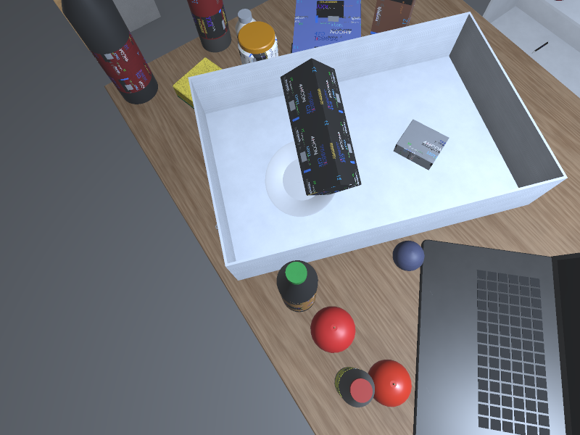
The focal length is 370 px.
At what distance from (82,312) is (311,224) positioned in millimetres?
1189

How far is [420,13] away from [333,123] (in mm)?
535

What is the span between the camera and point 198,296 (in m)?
1.479

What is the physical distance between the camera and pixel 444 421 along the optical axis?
61.0cm

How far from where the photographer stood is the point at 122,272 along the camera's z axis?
5.007 ft

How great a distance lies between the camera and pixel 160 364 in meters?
1.395

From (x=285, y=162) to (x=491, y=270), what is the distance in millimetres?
441

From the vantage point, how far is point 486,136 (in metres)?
0.802

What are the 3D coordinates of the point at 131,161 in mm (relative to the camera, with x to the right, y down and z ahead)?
(-729, -259, 1709)

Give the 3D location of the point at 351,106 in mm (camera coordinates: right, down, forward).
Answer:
(139, -253, 844)

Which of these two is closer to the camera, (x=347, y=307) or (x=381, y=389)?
(x=381, y=389)

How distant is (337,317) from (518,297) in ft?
1.115

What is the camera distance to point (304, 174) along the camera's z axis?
644 millimetres

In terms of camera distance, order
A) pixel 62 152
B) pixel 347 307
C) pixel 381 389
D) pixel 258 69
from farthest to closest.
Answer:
1. pixel 62 152
2. pixel 258 69
3. pixel 347 307
4. pixel 381 389

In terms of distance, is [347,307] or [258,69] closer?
[347,307]

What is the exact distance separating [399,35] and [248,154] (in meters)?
0.405

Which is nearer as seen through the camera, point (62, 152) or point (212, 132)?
point (212, 132)

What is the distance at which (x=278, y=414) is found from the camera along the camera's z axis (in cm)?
132.0

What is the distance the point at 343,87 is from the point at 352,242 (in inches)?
15.66

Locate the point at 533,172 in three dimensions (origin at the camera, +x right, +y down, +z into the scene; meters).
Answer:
(0.463, -0.085, 0.705)

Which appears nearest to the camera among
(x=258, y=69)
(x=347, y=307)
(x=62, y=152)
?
(x=347, y=307)

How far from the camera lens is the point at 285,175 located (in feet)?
2.439

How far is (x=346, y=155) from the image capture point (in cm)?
63.9
